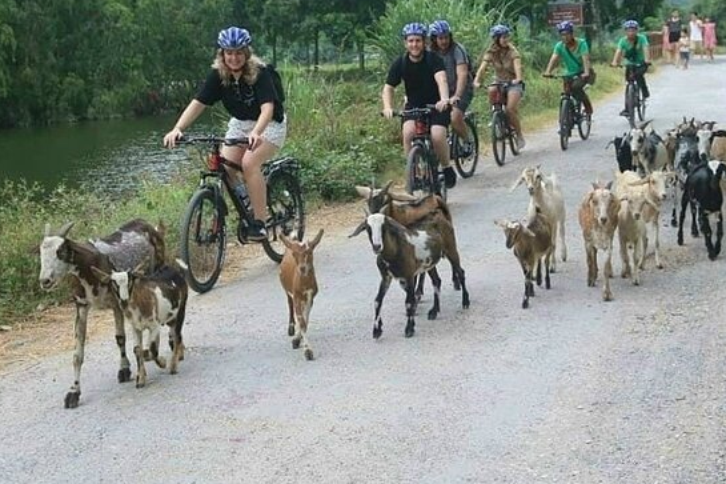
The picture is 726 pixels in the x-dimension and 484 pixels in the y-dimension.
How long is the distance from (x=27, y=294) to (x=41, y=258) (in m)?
3.20

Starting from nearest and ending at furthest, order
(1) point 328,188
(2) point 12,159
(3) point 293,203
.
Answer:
(3) point 293,203
(1) point 328,188
(2) point 12,159

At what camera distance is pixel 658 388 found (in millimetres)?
6381

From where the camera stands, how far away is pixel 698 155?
11.5m

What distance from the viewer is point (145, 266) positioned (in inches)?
307

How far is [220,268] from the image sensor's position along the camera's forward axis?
9.81 m

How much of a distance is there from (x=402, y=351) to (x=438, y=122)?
4775mm

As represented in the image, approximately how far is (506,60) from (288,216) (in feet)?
21.5

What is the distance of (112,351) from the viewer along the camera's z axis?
8053 mm

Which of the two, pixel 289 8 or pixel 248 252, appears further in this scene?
pixel 289 8

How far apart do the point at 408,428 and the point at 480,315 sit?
2394 mm

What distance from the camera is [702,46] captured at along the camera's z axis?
4454cm

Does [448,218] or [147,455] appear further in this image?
[448,218]

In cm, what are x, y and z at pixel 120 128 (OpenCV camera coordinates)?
(-1136, -531, 5052)

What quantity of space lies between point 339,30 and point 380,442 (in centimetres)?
4913

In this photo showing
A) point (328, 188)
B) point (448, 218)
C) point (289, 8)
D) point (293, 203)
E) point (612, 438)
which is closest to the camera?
point (612, 438)

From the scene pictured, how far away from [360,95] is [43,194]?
930 centimetres

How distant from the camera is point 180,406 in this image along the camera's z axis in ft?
21.6

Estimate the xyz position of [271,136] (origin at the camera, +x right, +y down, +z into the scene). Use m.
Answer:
(-0.81, -0.93, 9.45)

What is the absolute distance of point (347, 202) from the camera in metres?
14.3

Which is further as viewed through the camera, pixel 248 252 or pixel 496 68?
pixel 496 68

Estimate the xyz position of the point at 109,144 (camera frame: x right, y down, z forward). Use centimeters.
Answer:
(-996, -383, 4243)

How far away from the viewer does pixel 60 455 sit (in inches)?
236
